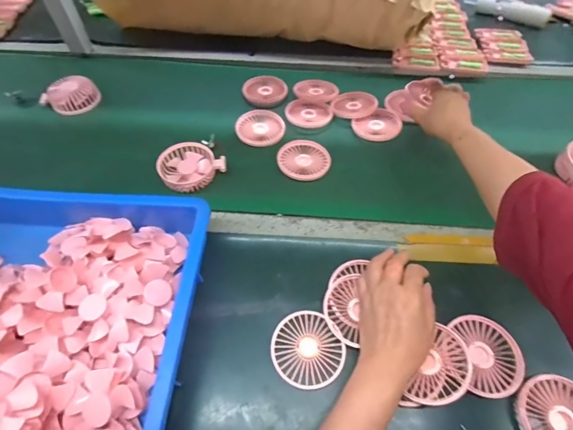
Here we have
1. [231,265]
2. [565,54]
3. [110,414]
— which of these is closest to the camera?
[110,414]

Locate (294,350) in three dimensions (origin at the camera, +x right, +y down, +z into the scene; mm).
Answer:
(10, 163, 408)

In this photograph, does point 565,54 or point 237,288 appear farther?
point 565,54

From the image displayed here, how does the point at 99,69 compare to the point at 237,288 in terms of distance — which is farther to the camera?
the point at 99,69

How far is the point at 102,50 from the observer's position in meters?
0.795

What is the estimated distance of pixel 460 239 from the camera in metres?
0.487

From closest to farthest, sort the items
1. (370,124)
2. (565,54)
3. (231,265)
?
(231,265)
(370,124)
(565,54)

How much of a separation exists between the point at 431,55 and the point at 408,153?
10.56 inches

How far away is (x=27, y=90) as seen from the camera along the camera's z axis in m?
0.705

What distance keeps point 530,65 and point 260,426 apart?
0.873 meters

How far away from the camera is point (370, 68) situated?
0.760 m

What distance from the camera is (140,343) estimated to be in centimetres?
39.2

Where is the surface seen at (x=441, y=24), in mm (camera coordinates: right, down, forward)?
(381, -467, 832)

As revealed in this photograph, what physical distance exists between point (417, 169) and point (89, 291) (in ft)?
1.888

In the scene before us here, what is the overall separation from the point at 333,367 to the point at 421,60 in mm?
670

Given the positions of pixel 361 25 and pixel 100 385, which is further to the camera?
pixel 361 25

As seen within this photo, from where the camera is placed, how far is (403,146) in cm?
64.9

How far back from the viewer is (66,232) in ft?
1.557

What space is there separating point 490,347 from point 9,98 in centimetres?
93.2

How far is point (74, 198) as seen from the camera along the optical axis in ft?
1.535

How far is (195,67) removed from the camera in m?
0.773

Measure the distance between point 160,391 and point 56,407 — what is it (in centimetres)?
12.0

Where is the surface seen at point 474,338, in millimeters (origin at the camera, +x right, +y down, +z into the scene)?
(229, 151, 413)
